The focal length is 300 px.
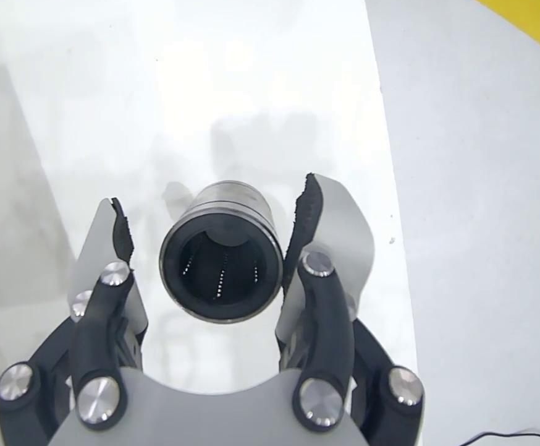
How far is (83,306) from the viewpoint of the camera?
0.257 ft

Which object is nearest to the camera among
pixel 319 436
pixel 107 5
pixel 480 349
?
pixel 319 436

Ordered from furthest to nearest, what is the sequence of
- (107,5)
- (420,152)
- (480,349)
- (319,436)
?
1. (480,349)
2. (420,152)
3. (107,5)
4. (319,436)

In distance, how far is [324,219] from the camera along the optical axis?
0.100 m

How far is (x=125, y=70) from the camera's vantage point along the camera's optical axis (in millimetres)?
152

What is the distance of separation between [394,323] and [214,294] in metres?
0.135

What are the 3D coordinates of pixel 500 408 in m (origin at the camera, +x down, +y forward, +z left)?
(0.557, 0.965, -0.692)

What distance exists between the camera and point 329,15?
5.90 inches

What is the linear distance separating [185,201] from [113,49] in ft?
0.322

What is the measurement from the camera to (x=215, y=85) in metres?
0.158

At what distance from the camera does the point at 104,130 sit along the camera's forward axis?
0.532ft

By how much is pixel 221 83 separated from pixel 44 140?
119 mm

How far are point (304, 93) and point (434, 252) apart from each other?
789 millimetres

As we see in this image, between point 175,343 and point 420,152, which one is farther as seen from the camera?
point 420,152

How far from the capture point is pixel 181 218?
0.111m

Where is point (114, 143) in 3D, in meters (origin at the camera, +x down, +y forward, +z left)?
(-0.048, 0.165, 0.096)

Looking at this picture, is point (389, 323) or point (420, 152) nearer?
point (389, 323)

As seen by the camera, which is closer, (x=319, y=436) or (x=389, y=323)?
(x=319, y=436)

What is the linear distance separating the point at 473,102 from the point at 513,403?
89.5 cm

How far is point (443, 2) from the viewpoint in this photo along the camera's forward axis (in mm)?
654

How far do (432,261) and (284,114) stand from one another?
2.626 feet

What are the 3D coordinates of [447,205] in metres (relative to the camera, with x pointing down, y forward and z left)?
(-0.045, 0.791, -0.438)

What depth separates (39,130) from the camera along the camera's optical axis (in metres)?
0.160
